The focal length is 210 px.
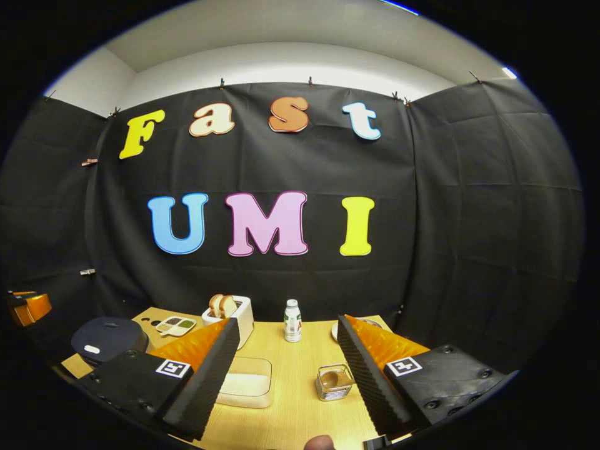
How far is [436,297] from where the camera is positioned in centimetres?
81.1

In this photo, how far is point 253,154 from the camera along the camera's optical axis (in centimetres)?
88.1

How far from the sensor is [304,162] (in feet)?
3.004

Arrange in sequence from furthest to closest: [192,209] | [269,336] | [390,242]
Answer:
[390,242] → [192,209] → [269,336]

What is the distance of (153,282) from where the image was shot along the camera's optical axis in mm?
793

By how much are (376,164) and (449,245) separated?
611 mm

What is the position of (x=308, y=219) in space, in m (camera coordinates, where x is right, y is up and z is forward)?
(0.039, 0.031, 0.914)

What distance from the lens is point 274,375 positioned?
438 millimetres

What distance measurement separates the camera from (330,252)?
92.6cm

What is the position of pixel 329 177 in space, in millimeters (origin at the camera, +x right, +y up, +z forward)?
(143, 258, 930)

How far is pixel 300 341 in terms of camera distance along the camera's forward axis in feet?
2.093

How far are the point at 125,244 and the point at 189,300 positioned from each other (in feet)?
1.594

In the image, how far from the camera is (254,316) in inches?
34.77

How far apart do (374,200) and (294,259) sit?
20.11 inches

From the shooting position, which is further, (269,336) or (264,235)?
(264,235)

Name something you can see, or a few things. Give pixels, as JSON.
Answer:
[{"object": "wooden table", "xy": [292, 400]}]

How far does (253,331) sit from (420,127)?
5.086 feet

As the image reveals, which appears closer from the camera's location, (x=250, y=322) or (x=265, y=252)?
(x=250, y=322)
